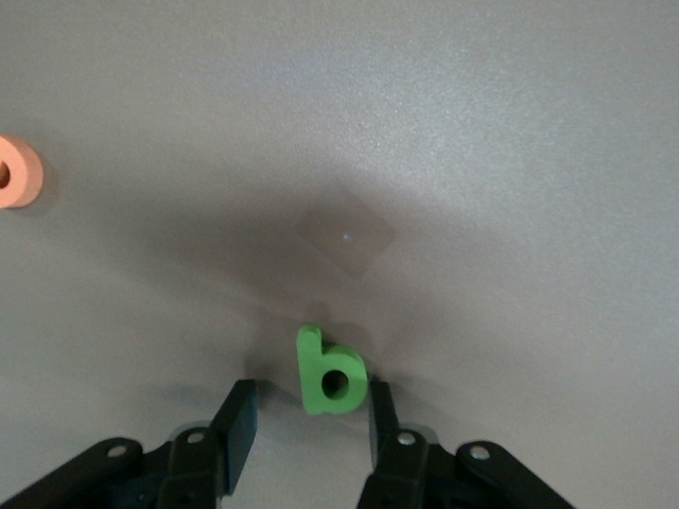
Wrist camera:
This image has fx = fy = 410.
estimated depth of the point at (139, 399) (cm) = 16.2
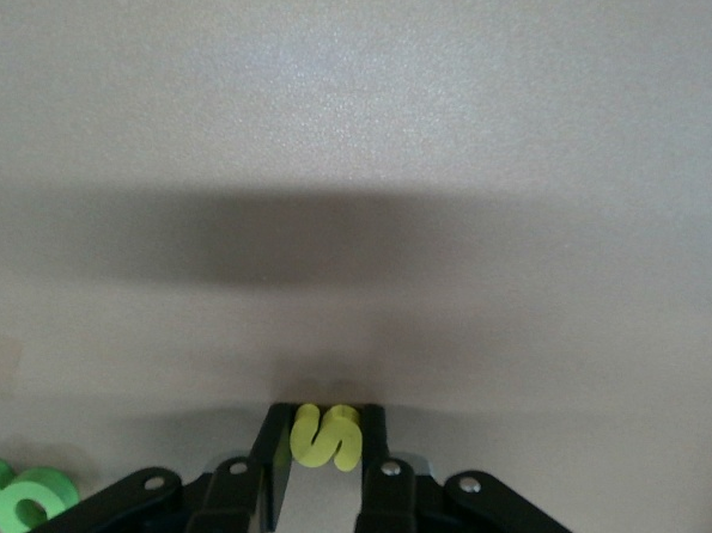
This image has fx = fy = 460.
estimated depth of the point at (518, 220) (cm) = 14.4
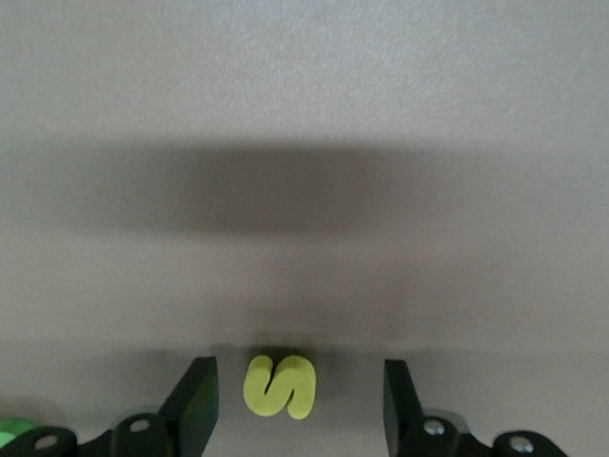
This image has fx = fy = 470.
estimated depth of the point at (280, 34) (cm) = 14.4
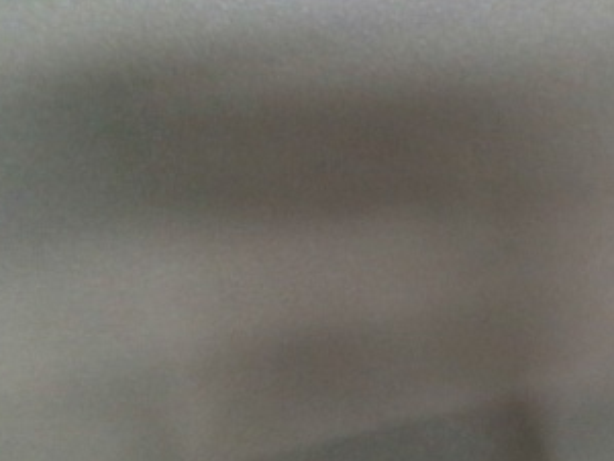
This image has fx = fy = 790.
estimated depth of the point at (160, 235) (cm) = 13.8
